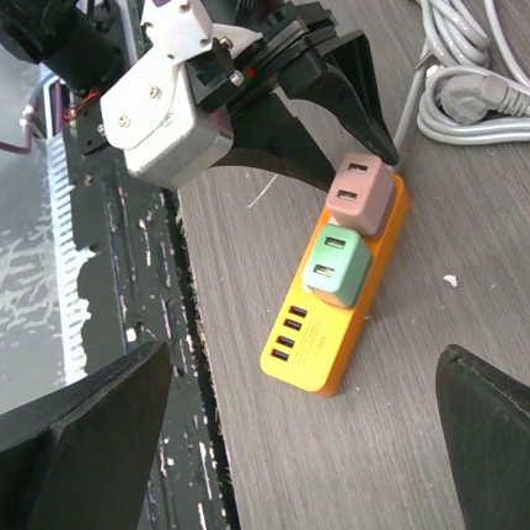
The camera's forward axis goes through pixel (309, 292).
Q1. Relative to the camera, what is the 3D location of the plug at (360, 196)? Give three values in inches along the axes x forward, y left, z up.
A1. [12.4, -1.2, 2.2]

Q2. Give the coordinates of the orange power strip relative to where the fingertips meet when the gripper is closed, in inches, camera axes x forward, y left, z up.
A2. [7.8, -0.4, -0.2]

